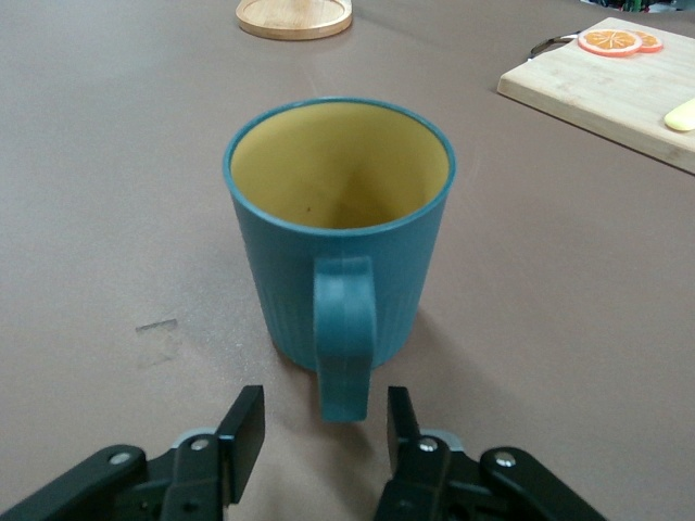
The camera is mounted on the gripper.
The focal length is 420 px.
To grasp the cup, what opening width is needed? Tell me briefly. It's about 0.072 metres across.
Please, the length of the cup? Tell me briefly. 0.114 metres or so.
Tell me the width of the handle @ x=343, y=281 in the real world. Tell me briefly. About 0.017 metres, judging by the image.
